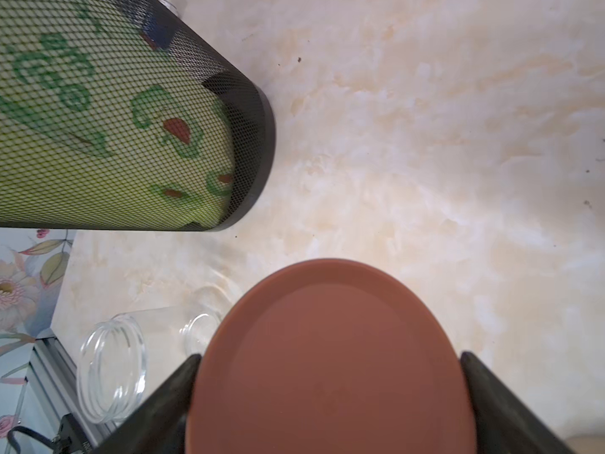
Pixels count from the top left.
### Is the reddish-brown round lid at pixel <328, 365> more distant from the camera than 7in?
Nope

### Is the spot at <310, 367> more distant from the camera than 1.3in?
Yep

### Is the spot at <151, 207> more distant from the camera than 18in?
Nope

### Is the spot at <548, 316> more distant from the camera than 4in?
Yep

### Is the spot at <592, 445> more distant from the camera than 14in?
Nope

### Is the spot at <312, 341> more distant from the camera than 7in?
Nope

